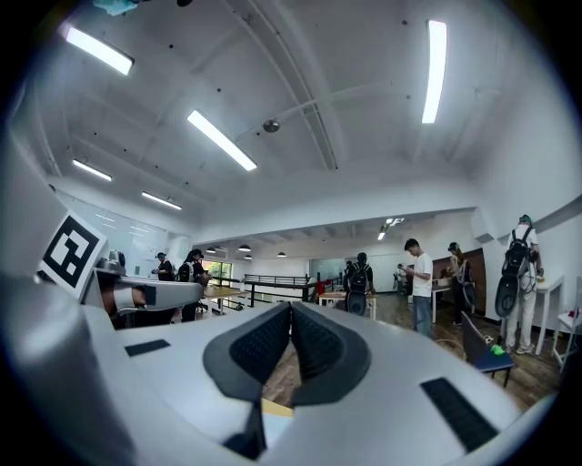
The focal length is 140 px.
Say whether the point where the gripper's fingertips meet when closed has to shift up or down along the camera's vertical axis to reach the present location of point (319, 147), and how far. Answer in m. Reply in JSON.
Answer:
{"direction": "up", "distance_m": 1.753}

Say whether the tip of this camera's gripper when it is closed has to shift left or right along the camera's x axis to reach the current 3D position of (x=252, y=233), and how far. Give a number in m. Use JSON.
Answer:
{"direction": "left", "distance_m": 1.031}

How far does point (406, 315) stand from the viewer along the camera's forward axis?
278.4 cm

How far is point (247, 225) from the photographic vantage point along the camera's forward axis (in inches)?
144.12

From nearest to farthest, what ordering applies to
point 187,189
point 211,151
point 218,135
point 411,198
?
point 218,135 < point 411,198 < point 211,151 < point 187,189

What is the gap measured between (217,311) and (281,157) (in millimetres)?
4393

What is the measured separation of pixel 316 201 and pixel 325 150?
3.549 ft

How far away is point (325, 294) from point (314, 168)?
119.95 inches

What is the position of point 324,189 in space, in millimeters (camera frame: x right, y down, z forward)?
(707, -976, 2914)

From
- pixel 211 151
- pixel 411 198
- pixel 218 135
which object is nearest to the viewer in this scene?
pixel 218 135

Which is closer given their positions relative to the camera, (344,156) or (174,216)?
(344,156)

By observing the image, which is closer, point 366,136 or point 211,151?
point 366,136

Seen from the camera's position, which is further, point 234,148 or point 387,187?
point 387,187

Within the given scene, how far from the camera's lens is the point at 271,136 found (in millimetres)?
2374

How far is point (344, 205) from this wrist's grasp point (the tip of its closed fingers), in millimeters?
2800

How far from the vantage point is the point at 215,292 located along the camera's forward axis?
8.236 ft

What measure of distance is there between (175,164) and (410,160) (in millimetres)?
5674

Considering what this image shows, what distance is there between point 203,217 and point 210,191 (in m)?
1.468

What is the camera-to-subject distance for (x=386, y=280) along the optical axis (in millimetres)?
5822

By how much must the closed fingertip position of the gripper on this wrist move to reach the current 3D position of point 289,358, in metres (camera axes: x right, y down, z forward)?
(-0.031, 1.732, 1.464)

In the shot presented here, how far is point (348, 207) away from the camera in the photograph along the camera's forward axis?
101.15 inches

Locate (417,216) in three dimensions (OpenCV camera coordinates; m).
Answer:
(2.359, -0.333, 2.035)

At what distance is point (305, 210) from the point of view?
2.990 m

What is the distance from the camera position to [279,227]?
3.154m

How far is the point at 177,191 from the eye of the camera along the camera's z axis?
12.519ft

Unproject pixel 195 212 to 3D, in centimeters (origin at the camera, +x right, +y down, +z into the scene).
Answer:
(-395.1, -87.6, 492.7)

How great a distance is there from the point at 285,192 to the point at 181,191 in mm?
3704
